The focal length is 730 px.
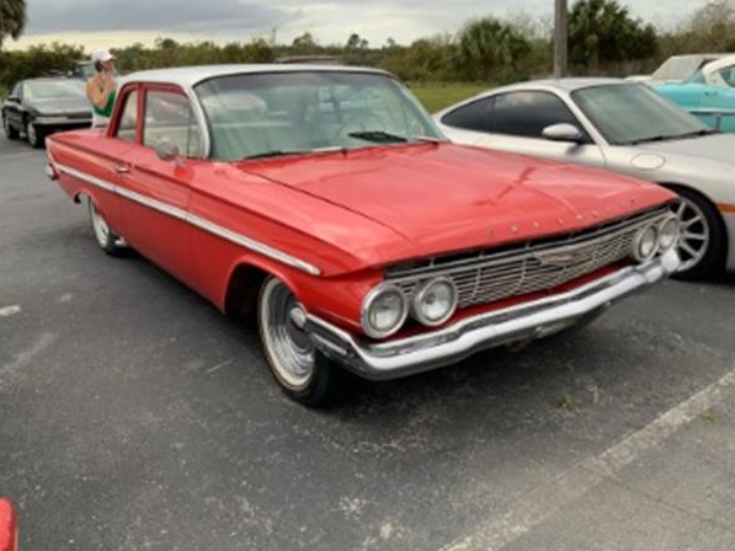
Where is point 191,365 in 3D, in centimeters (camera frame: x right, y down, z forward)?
(-95, 49, 396)

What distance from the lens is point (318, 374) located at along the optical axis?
3.25 m

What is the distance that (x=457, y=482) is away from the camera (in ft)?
9.27

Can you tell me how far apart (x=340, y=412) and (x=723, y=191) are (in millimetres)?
3086

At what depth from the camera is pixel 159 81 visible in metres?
4.57

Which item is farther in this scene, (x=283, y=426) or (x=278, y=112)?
(x=278, y=112)

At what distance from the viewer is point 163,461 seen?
3.02m

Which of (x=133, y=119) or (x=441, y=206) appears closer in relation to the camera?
(x=441, y=206)

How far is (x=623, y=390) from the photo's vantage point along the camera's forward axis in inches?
140

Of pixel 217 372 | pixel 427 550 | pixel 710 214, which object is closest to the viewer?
pixel 427 550

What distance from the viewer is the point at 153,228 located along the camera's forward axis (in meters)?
4.48

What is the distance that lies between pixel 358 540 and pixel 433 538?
258 millimetres

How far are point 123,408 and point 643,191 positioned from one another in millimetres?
2713

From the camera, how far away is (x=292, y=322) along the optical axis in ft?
11.2

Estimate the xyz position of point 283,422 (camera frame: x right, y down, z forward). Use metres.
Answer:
(-0.38, 0.67, 3.32)

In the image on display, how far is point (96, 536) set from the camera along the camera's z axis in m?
2.56

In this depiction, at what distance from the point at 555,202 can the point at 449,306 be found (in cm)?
74

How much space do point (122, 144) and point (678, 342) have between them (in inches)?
149

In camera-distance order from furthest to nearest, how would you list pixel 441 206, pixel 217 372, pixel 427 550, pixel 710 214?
pixel 710 214, pixel 217 372, pixel 441 206, pixel 427 550

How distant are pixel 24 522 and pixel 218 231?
152 cm

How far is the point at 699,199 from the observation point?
4929mm

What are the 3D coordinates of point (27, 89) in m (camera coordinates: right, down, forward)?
(-7.05, -3.87, 15.19)
